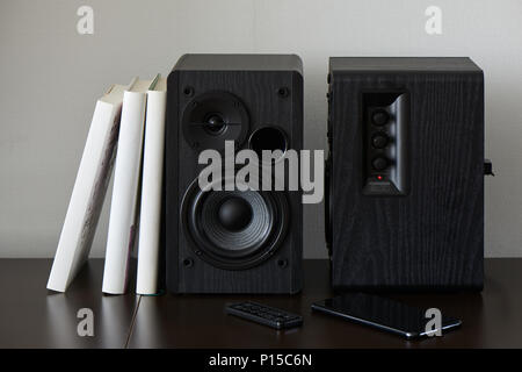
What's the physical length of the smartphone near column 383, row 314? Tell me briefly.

It's about 0.15 meters long.

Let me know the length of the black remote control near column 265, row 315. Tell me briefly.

I'd say 0.08 meters.

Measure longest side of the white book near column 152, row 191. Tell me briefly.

around 0.23 meters

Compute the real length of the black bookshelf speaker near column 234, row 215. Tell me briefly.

My estimate is 0.25 meters.

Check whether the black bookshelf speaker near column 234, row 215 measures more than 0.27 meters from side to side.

Nope

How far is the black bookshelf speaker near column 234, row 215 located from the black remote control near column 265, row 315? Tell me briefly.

About 0.13 meters apart.

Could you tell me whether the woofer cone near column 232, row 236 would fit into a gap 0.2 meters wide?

Yep

